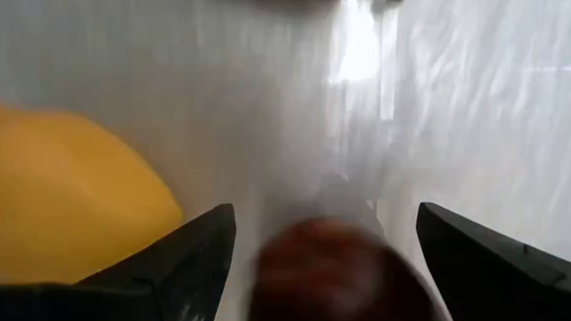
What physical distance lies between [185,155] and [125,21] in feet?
0.18

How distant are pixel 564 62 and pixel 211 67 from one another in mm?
143

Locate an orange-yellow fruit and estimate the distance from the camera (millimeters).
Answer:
(60, 198), 95 millimeters

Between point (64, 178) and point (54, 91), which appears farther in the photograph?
point (54, 91)

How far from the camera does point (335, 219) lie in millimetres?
140

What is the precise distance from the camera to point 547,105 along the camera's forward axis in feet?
0.43

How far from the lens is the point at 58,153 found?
0.319 feet

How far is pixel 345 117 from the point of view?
131 mm

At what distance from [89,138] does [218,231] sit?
0.183 feet

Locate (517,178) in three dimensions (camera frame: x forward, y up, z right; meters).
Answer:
(0.138, -0.008, 0.102)

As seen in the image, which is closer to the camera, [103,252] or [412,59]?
[103,252]

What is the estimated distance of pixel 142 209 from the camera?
108 millimetres

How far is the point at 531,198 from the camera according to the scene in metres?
0.14

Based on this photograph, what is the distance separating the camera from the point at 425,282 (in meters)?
0.13

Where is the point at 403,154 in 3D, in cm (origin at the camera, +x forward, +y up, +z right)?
(13.5, 0.3, 4.9)

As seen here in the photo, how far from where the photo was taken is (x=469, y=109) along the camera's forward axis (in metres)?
0.13

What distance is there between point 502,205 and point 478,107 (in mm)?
46

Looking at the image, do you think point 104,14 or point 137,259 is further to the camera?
point 104,14
